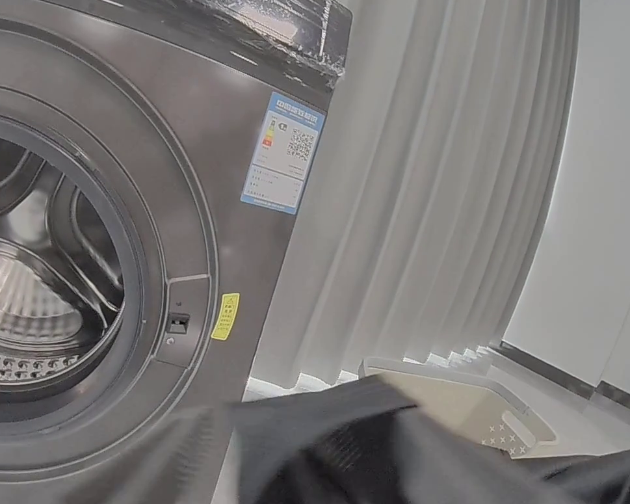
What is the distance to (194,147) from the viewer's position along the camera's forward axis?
0.273 m

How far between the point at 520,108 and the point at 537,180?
1.763ft

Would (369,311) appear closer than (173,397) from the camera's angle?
No

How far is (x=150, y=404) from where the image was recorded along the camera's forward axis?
12.85 inches

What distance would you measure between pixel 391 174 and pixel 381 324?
1.823 ft

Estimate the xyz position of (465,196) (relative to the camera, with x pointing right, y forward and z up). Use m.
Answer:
(0.629, 1.338, 0.224)

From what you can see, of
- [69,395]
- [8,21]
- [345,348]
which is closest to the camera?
[8,21]

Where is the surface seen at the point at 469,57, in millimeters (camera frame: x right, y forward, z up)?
(587, 1091, 716)

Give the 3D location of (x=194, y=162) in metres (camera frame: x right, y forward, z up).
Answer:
(-0.105, 0.278, 0.078)

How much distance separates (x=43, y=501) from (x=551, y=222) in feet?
8.650

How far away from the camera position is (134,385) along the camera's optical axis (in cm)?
31.2

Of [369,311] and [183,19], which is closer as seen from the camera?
[183,19]

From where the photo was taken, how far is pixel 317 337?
1118 mm

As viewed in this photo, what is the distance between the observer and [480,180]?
1.365m

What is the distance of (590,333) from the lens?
5.822ft

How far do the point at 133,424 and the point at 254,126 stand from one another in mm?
343

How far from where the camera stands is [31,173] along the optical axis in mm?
402

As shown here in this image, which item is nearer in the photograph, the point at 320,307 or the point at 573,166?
the point at 320,307

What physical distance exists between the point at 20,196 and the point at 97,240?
0.467 ft

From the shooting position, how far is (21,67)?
0.587 feet

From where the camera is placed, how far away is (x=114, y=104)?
8.97 inches

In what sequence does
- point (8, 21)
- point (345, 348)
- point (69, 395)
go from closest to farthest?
point (8, 21), point (69, 395), point (345, 348)

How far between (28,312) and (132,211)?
38.8cm
